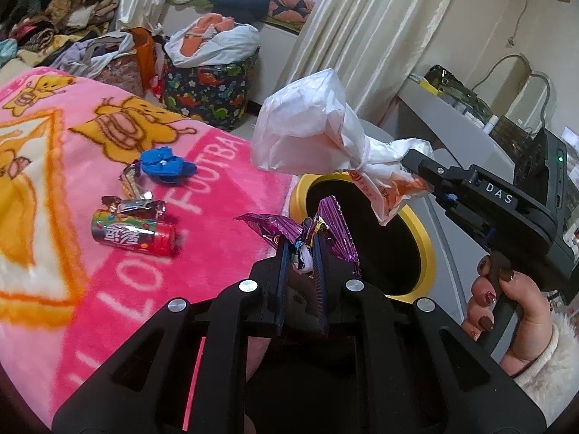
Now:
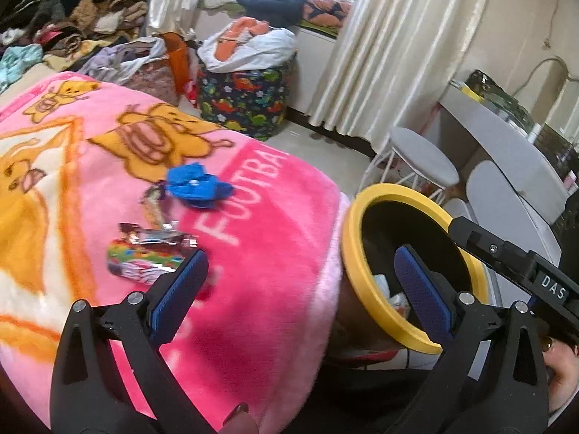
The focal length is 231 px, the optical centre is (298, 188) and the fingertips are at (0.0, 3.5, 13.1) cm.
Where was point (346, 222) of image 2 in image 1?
[293, 195]
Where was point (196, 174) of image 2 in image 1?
[165, 155]
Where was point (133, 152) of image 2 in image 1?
[110, 139]
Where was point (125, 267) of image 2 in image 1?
[108, 230]
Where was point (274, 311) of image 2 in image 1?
[232, 266]
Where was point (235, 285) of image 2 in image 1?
[199, 245]
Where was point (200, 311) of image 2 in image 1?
[170, 266]
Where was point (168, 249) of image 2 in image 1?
[144, 214]
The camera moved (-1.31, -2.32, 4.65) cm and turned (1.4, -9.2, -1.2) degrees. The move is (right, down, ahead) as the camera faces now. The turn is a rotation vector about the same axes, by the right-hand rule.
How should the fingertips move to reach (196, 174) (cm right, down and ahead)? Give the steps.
Match in image 1: (165, 155)
Lens distortion: too large to triangulate
Depth by eye ≈ 24.3 cm
Right of the camera ≈ -11.5 cm
Down from the camera ≈ -1.5 cm
From the fingertips = (right, down, depth) - fingertips = (-11.5, -1.5, 24.3) - (0.0, 3.5, 13.1) = (-11.5, -5.0, 11.2) cm
Between the fingers? no
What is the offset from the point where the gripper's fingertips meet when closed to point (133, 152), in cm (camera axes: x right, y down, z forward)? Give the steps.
Match in image 1: (110, 139)
Lens distortion: too large to triangulate
Depth by eye ≈ 24.5 cm
Right of the camera ≈ -21.8 cm
Down from the camera ≈ -4.7 cm
From the fingertips = (right, down, depth) - fingertips = (-21.8, -4.7, 24.5) - (0.0, 3.5, 13.1) = (-21.8, -8.2, 11.4) cm
Between the fingers? no
